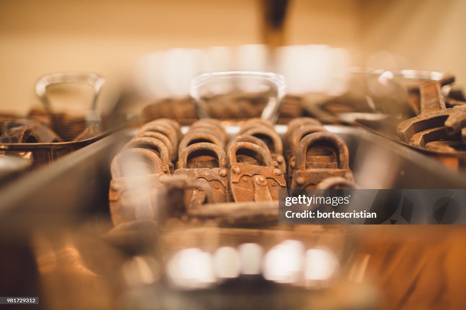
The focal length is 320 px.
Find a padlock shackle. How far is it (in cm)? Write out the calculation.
Location: (189, 186)
Endpoints: (161, 180), (213, 193)
Apparent size = √((213 − 161)² + (193 − 180)²) = 54 px
Real size ≈ 5.0 cm
Depth = focal length × real size ÷ apparent size = 320 × 5.0 ÷ 54 = 29.6 cm
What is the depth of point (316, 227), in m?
0.313
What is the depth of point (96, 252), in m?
0.301
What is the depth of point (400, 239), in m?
0.287
